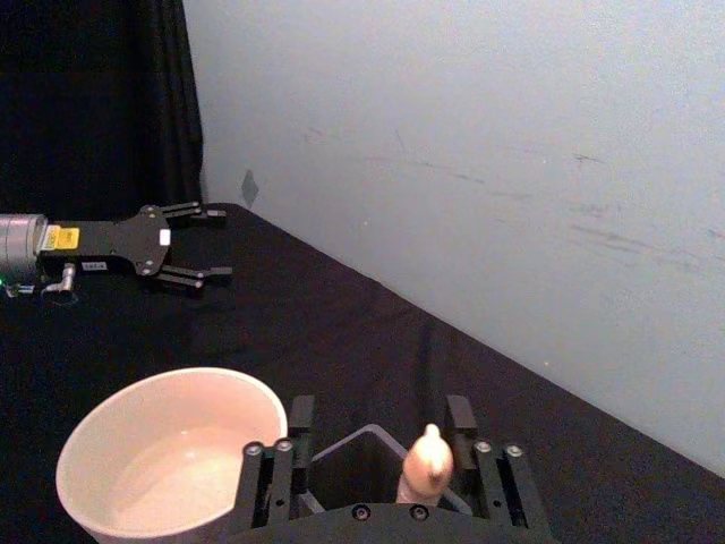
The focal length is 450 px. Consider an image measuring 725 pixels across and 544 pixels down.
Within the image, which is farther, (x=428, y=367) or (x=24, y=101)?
(x=24, y=101)

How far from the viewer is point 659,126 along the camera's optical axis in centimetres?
33.1

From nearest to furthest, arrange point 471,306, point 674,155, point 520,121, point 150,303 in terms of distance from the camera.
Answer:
1. point 674,155
2. point 520,121
3. point 471,306
4. point 150,303

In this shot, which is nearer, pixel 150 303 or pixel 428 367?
pixel 428 367

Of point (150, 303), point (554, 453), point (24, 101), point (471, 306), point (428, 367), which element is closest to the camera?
point (554, 453)

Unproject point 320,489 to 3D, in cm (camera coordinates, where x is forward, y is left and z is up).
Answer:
(20.9, 1.9, -10.2)

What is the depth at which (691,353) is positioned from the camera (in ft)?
1.159

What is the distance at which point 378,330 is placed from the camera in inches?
20.39

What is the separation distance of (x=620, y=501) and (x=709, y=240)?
8.08 inches

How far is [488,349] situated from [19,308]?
565 mm

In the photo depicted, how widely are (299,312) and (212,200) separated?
1.888ft

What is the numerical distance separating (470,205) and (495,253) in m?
0.058

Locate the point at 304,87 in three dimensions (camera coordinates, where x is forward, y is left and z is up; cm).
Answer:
(64.9, 8.1, 26.9)

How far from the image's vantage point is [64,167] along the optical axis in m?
0.869

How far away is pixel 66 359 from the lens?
462 mm

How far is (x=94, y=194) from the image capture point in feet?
3.021

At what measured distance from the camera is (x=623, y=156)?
0.355 meters

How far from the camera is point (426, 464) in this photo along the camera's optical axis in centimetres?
13.7

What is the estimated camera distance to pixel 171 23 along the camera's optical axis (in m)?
0.864

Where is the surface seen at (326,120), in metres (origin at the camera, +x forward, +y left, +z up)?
(0.630, 0.046, 0.214)

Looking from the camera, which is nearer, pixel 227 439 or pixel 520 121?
pixel 227 439

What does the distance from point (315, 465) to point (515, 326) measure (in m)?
0.333

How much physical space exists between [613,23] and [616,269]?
7.65 inches
